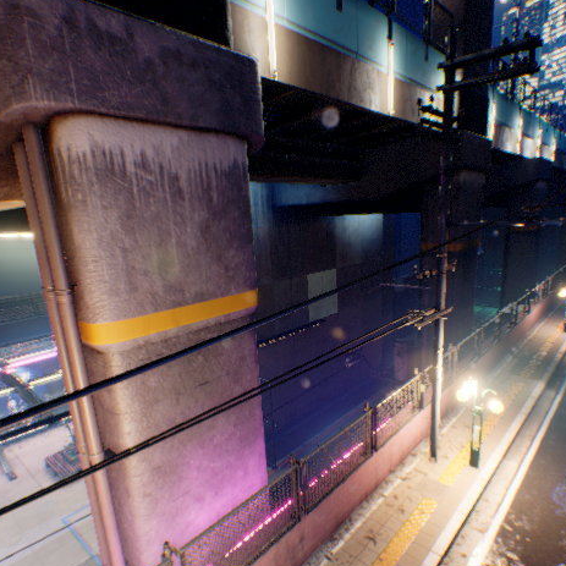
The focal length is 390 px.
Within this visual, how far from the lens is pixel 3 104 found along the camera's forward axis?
507 centimetres

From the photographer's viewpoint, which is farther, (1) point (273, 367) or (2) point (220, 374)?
(1) point (273, 367)

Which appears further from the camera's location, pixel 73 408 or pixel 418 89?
pixel 418 89

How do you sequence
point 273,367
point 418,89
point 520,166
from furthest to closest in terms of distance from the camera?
point 520,166 > point 273,367 > point 418,89

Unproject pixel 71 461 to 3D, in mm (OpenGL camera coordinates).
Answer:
(-10966, -9348, -20103)

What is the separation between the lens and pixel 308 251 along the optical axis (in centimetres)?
2382

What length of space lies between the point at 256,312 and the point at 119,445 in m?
14.8

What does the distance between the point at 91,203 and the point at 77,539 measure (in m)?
16.5

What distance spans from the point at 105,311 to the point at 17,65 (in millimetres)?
3110

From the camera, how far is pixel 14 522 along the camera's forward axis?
55.6 ft

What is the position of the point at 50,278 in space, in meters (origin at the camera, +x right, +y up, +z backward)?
(-3.51, 0.04, -6.14)

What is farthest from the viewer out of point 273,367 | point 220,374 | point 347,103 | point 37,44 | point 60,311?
point 273,367

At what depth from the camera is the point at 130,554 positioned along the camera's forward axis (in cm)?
704

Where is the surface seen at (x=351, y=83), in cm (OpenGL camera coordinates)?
(186, 526, -1091)

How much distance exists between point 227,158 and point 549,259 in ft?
223

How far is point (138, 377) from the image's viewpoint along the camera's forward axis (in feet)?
20.5

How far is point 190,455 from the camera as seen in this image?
7.03 metres

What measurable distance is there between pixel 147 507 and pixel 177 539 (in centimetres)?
106

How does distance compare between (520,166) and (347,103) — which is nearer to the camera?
(347,103)

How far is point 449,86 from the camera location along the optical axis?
326 inches

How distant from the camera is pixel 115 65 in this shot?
5652 millimetres

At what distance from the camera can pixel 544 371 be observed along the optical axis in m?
15.0

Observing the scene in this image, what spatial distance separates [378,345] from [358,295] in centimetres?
543
